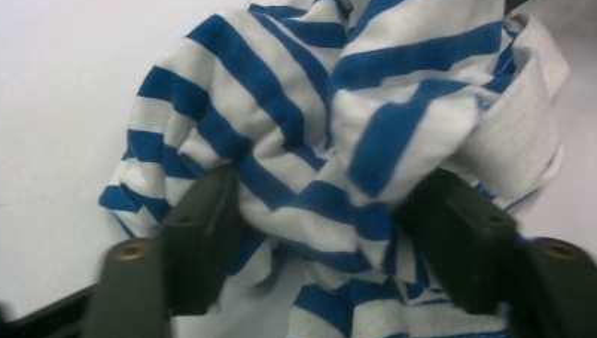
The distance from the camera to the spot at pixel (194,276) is 6.9 centimeters.
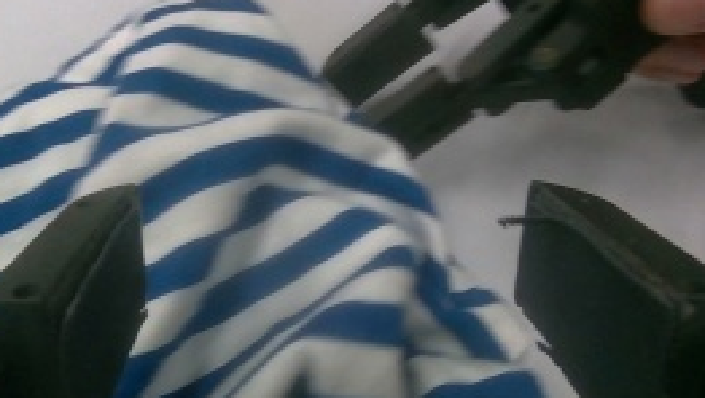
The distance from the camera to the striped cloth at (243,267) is 15.4 centimeters.
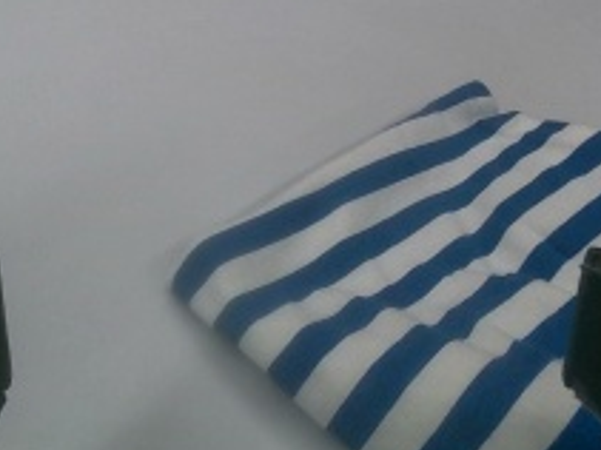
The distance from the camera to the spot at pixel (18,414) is 13.5 centimeters.
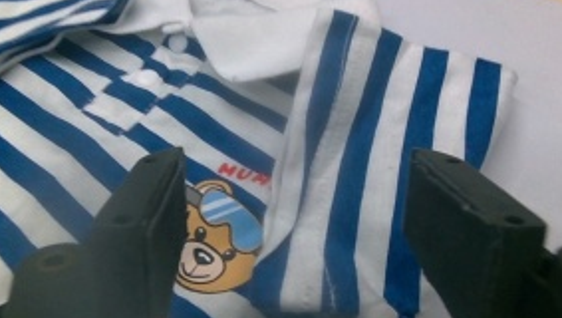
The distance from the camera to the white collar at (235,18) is 17.2 centimeters.
